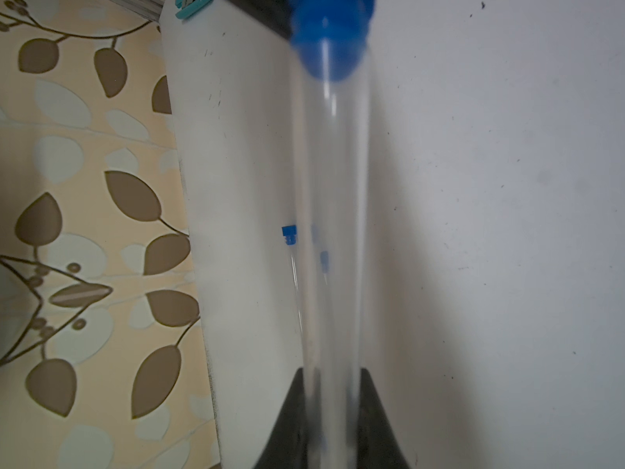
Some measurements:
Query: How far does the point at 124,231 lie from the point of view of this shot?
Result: 20.8 inches
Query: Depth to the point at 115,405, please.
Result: 18.4 inches
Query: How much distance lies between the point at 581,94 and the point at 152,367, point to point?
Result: 25.7 inches
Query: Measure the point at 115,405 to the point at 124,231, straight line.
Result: 11.1 inches
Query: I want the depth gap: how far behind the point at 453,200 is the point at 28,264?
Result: 10.5 inches
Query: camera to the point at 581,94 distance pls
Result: 5.0 inches
